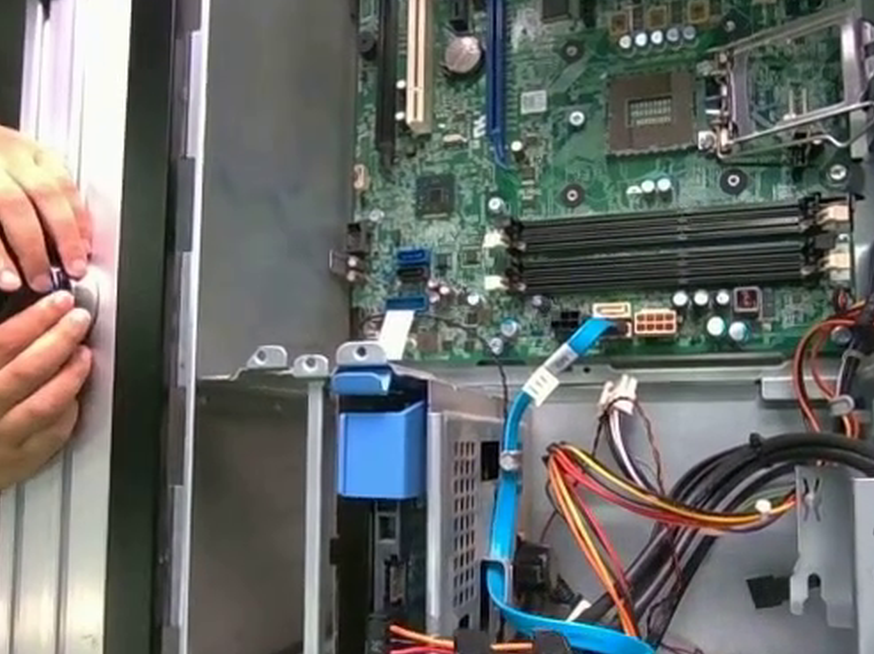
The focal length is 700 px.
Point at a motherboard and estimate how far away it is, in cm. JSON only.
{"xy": [610, 137], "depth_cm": 34.2}
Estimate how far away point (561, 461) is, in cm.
29.3
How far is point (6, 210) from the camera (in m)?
0.40
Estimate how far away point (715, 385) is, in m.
0.33
